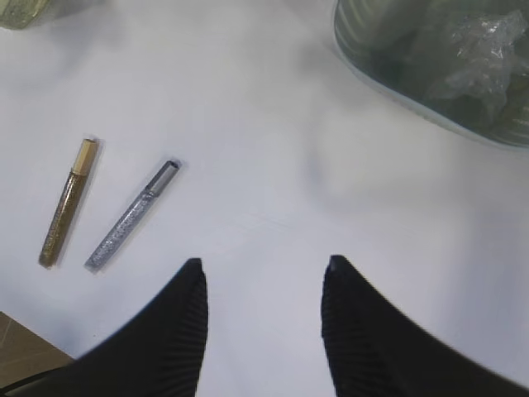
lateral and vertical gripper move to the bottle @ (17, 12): left: 8.4in / up: 2.4in
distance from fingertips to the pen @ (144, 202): 10.3in
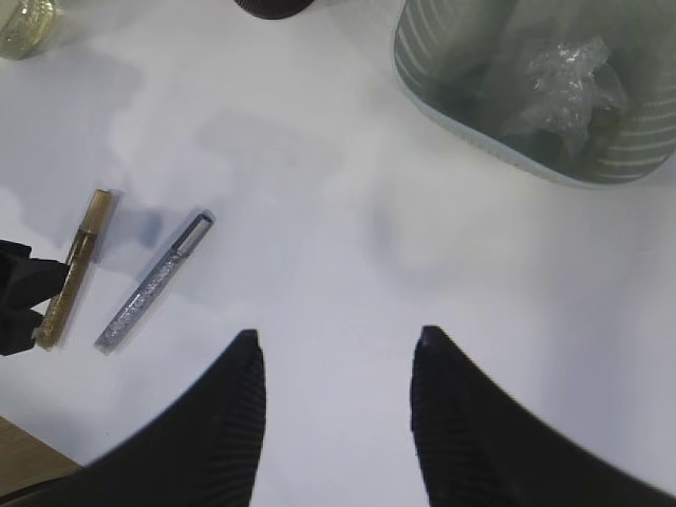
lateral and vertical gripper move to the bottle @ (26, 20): left: 8.7in / up: 2.3in
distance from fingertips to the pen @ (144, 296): 11.7in
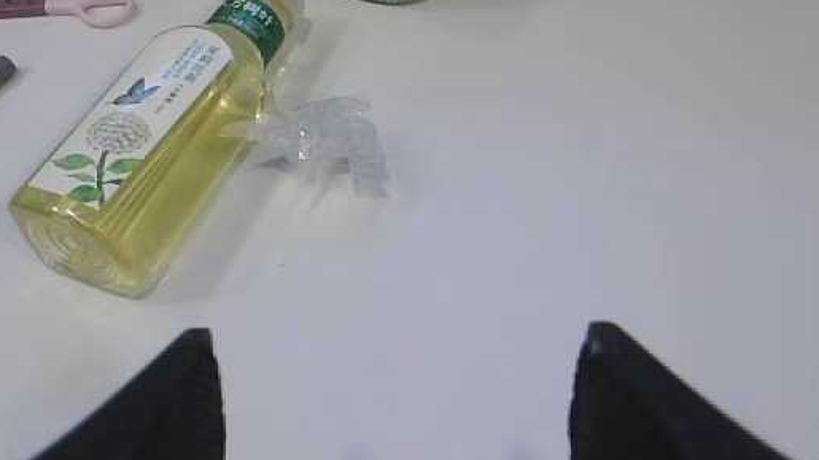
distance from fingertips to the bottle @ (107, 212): 9.8in
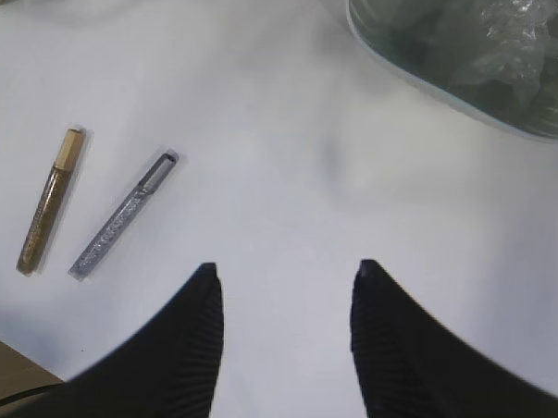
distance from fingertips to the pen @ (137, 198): 10.3in
